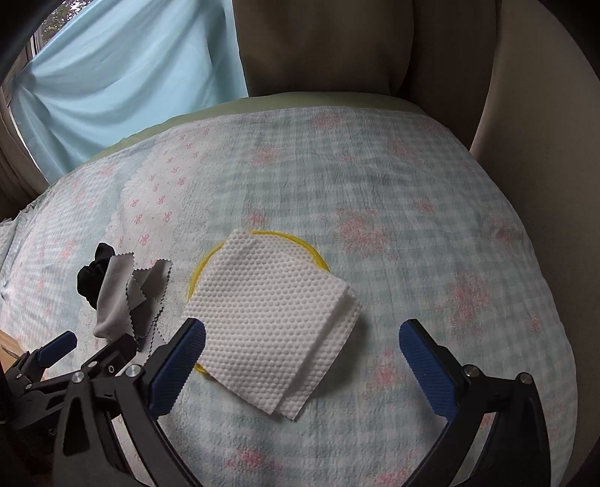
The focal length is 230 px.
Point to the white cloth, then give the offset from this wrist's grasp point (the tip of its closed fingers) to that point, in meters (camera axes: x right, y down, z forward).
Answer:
(270, 322), offset (-0.019, 0.005, 0.010)

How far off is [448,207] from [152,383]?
0.887 feet

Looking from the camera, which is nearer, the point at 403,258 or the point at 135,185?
the point at 403,258

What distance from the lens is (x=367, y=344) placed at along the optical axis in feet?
0.483

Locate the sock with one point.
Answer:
[90, 277]

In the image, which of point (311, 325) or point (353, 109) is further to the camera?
point (353, 109)

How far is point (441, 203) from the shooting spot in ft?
0.674

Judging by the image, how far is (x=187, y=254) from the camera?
0.203m

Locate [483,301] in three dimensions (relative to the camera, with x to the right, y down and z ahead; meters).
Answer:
(0.156, 0.038, 0.148)

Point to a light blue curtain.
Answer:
(124, 75)

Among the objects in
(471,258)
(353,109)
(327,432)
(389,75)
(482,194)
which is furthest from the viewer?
(389,75)

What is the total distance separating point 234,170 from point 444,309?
26.6 cm

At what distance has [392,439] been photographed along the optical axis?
10.8 centimetres

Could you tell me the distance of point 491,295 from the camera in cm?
14.9

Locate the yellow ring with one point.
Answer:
(300,240)

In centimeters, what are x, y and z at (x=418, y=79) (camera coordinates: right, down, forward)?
(26.5, -39.8, 34.8)

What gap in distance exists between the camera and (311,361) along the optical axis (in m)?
0.128

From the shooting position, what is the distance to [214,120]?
33.9 centimetres

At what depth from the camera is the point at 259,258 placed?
0.161m

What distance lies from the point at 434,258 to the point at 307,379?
14.2 cm

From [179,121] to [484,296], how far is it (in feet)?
1.940
